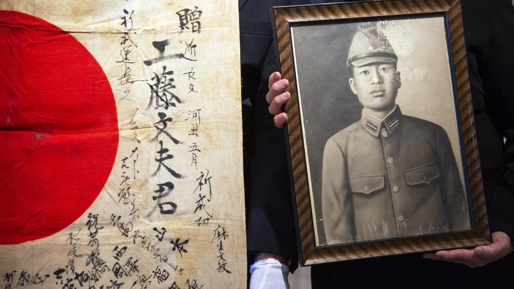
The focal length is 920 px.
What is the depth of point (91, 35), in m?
1.541
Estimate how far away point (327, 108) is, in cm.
152.4
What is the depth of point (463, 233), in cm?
152.5
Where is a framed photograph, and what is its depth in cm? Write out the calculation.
Position in the image: (381, 129)
Edge pixels: (361, 3), (398, 252)
Span in pixels = sqrt((398 - 361)^2 + (252 - 3)^2) = 252 px
Real span: about 42.0 cm
Depth = focal length * real span / span in pixels = 920 * 42.0 / 252 = 153.3 cm
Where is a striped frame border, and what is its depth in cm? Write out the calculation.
Position in the image: (298, 140)
Edge pixels: (364, 3), (395, 254)
Span in pixels = sqrt((395 - 364)^2 + (254 - 3)^2) = 253 px
Real span: about 42.0 cm
Depth = focal length * real span / span in pixels = 920 * 42.0 / 253 = 152.7 cm
